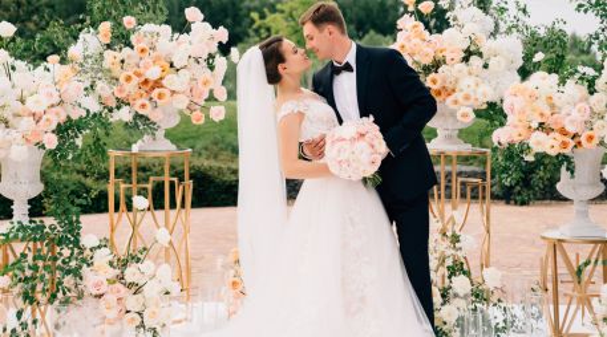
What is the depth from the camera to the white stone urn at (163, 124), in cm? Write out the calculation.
Opposite edges: (133, 148), (176, 148)
Real span across the view ≈ 26.7 cm
Span in pixels = 176 − 133 = 43 px
Focal length ≈ 900 px
Distance = focal length × real span ÷ span in pixels = 900 × 26.7 ÷ 43 = 558.8 cm
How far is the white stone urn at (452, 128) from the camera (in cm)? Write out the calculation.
Opposite edges: (442, 102), (442, 149)
Real span across the view ≈ 28.8 cm
Span in pixels = 149 − 102 = 47 px
Distance = focal length × real span ÷ span in pixels = 900 × 28.8 ÷ 47 = 551.5 cm
